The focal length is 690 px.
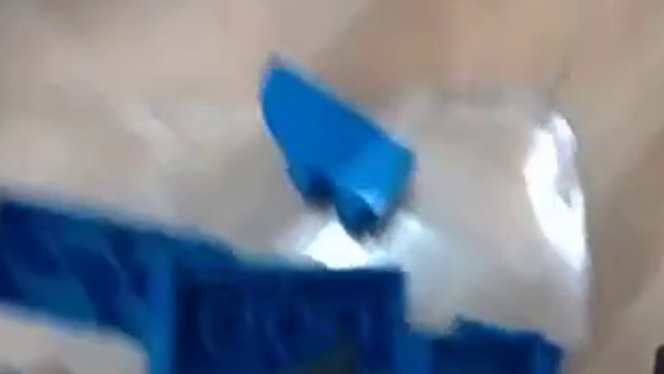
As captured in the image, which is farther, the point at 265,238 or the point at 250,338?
the point at 265,238

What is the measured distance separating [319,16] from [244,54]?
27 mm

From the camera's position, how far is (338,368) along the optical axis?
9.2 cm

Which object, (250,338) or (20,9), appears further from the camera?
(20,9)

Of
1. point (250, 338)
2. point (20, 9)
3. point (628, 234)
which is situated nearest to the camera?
point (250, 338)

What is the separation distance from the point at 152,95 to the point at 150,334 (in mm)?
94

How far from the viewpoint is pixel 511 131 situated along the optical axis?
0.222 meters

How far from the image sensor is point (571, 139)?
0.723 feet

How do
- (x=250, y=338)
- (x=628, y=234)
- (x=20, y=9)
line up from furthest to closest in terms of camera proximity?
(x=20, y=9) → (x=628, y=234) → (x=250, y=338)

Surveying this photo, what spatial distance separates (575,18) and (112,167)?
158mm

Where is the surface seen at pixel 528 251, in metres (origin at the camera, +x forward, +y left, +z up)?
(0.213, -0.063, -0.020)

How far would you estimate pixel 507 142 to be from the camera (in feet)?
0.728

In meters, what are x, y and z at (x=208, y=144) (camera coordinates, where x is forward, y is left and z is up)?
(0.229, 0.038, 0.013)

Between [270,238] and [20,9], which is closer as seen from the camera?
[270,238]

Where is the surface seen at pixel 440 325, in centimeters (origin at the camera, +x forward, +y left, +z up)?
(21.0, -3.4, -4.3)

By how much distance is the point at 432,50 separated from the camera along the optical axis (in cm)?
23.1

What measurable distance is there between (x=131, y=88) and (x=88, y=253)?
63 mm

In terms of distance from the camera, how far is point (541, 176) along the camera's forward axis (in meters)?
0.218

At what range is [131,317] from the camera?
0.189m

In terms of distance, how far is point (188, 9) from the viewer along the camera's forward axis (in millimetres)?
240

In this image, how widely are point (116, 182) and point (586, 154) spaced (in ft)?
0.490

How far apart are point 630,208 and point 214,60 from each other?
14.3 cm

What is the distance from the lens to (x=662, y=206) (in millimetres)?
213
